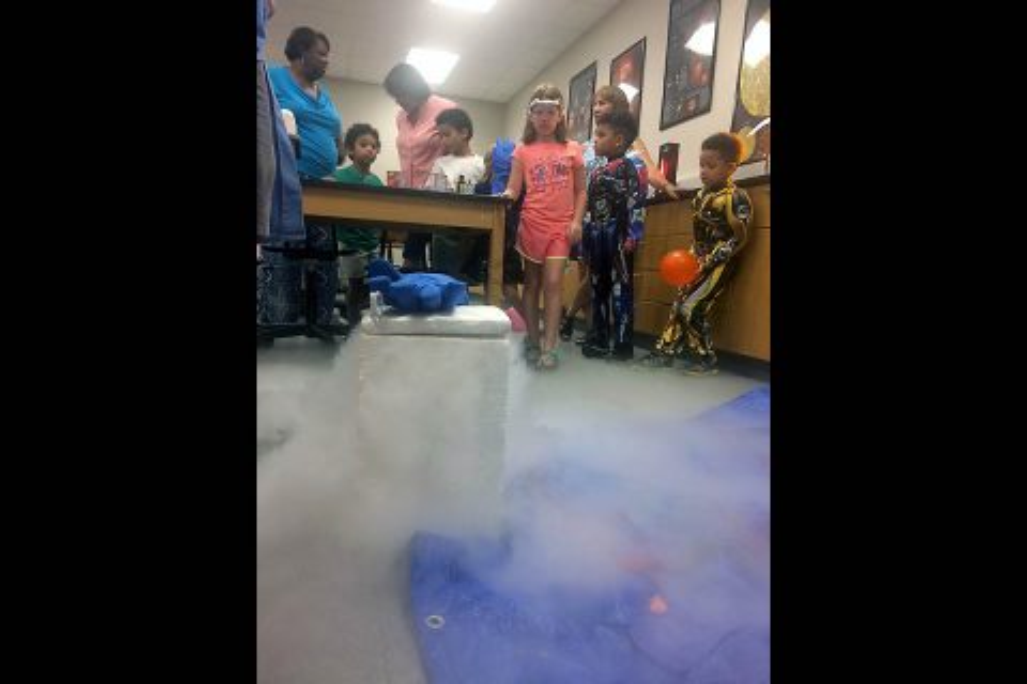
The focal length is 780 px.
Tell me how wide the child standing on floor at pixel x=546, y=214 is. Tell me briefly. Approximately 0.41m.
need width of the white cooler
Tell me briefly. That'd be about 0.36m.
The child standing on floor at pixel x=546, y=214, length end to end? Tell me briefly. 1.44m.
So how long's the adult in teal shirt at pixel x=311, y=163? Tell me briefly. I'd say 1.50m.
